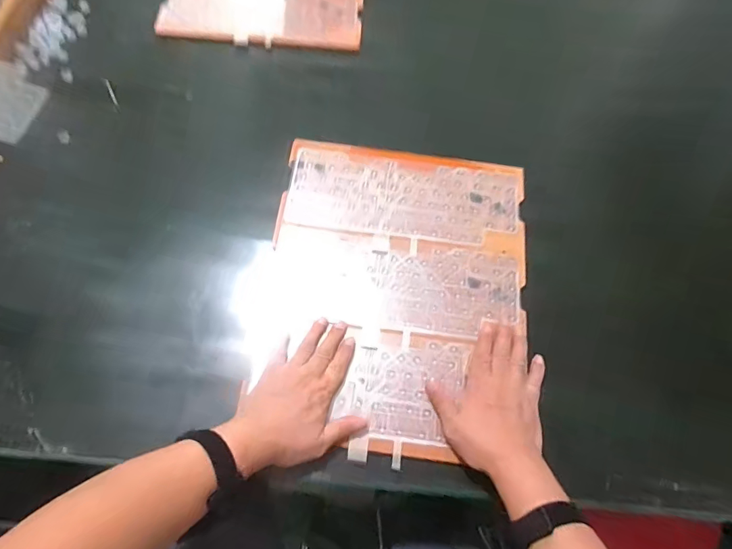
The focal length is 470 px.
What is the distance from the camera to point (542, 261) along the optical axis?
1.208m

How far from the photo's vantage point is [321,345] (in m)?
0.523

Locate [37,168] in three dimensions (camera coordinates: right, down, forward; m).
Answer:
(-0.433, -0.140, 0.597)

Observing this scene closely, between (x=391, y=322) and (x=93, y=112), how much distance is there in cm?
50.0

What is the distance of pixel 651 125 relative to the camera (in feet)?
3.399

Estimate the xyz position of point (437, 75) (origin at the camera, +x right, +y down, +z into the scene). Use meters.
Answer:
(0.183, -0.512, 1.218)

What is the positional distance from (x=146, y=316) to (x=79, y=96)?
34.6 centimetres

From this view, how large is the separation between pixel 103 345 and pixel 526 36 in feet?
3.724

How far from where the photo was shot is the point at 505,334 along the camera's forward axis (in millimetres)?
544

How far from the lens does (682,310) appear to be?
3.145 feet

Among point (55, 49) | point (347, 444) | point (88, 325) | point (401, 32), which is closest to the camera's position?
point (347, 444)

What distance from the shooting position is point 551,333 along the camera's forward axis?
3.835 feet

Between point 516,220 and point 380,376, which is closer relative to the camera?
point 380,376

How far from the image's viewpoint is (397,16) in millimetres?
1147

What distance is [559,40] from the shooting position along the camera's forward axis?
113.1 centimetres

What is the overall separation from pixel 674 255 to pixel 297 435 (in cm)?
89.6

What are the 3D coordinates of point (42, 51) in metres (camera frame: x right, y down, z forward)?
(-0.488, -0.335, 0.683)

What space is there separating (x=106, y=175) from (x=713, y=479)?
42.61 inches

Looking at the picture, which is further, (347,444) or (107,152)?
(107,152)

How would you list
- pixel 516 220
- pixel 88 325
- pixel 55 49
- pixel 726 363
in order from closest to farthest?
pixel 88 325, pixel 516 220, pixel 55 49, pixel 726 363

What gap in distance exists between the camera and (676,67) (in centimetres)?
99.4

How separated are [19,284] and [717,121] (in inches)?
47.46

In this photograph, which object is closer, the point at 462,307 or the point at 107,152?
the point at 462,307
